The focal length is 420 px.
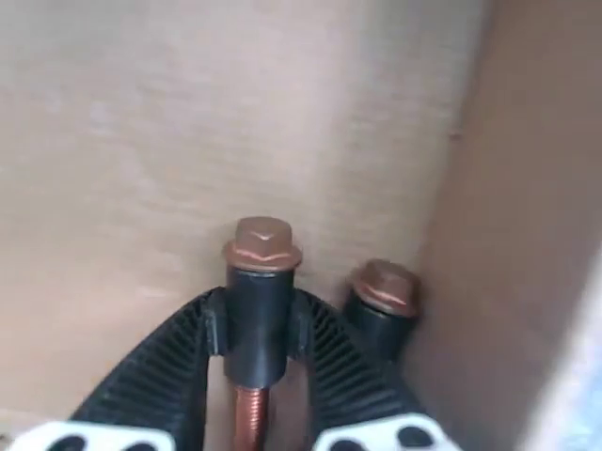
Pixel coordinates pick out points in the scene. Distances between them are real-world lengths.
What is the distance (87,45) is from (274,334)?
99 millimetres

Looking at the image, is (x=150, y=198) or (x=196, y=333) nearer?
(x=196, y=333)

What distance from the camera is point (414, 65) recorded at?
0.122 metres

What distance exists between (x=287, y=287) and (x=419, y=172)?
0.053 meters

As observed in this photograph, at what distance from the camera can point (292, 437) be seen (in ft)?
0.455

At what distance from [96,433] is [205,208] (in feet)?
0.229

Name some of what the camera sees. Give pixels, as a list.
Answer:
- cardboard box (528, 189)

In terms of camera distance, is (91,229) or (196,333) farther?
(91,229)

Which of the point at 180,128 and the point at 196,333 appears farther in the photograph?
the point at 180,128

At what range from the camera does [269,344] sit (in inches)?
4.48

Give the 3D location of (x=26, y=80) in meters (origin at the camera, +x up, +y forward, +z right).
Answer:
(0.043, 0.125, -0.083)

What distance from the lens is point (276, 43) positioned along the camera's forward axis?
12.2cm

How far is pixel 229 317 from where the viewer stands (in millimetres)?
115

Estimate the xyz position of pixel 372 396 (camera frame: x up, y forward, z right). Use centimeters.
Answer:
(-3.4, 8.5, 1.3)

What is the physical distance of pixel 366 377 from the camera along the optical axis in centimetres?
9.0

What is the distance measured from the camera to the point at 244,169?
128mm

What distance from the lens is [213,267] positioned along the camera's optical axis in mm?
133

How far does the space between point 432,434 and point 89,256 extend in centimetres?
11.0
